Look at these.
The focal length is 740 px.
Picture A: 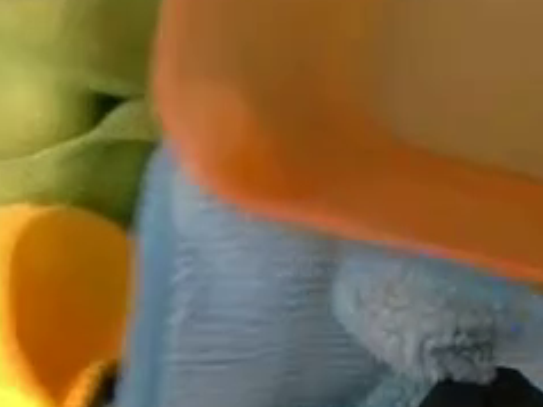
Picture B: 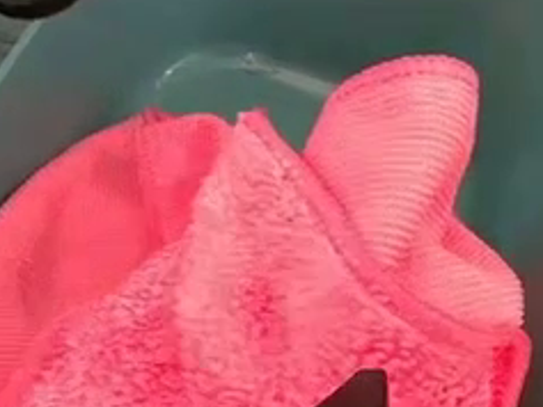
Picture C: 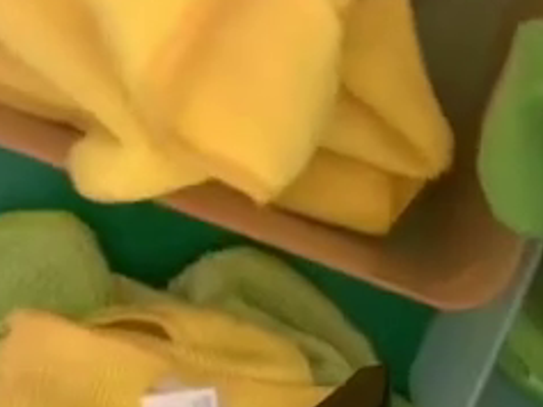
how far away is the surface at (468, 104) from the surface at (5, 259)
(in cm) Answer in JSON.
{"value_cm": 16.6}
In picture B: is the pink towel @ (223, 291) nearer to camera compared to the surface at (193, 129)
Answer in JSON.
{"value": true}
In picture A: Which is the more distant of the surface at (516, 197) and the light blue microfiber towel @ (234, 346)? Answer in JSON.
{"value": "surface at (516, 197)"}
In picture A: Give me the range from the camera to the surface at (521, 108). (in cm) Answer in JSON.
{"value_cm": 15.4}
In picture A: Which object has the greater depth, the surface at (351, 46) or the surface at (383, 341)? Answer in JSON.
{"value": "surface at (351, 46)"}
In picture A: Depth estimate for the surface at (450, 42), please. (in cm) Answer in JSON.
{"value_cm": 15.8}
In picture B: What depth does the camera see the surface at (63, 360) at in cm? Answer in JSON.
{"value_cm": 17.2}
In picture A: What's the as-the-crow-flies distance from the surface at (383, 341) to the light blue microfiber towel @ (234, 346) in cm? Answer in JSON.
{"value_cm": 2.4}
